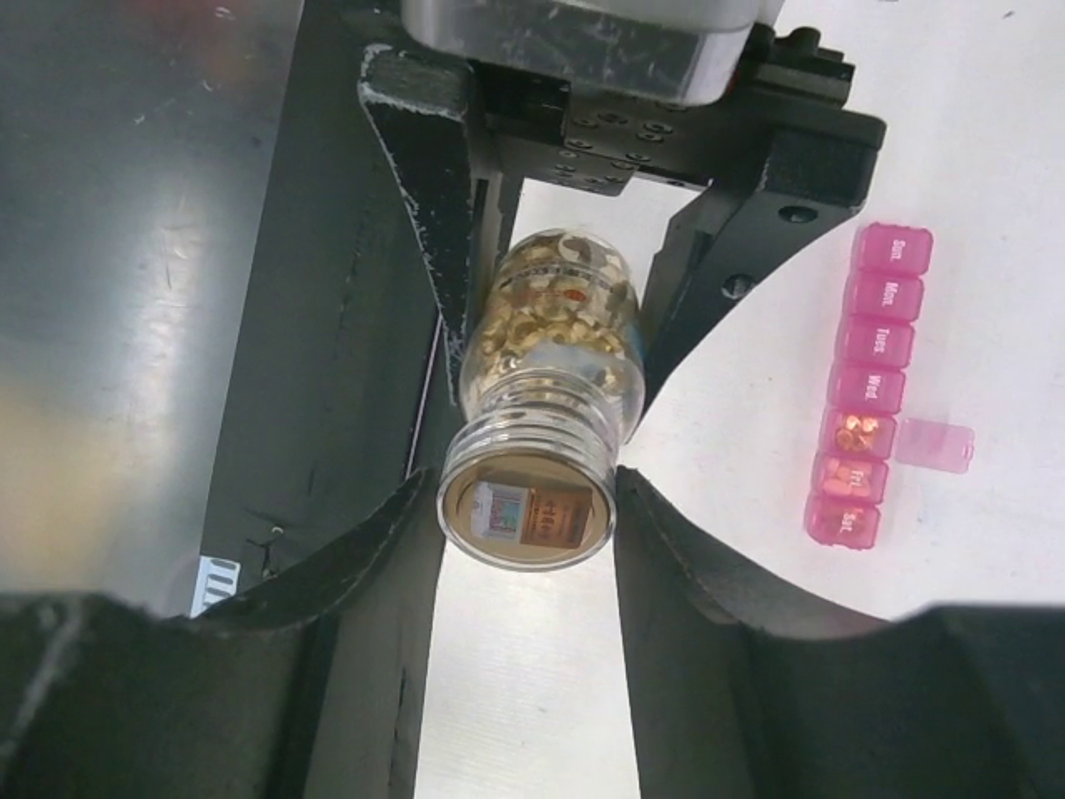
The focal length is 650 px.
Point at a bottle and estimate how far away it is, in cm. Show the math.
Position in the image: (553, 367)
Endpoints: (460, 383), (638, 419)
Size in the image = √((638 - 460)² + (419 - 383)²) = 182 px
Physical size ≈ 5.0 cm
Distance = focal length · physical size / size in the image = 650 · 5.0 / 182 = 17.9 cm
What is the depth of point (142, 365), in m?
0.44
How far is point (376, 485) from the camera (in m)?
0.43
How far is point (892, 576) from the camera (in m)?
0.42
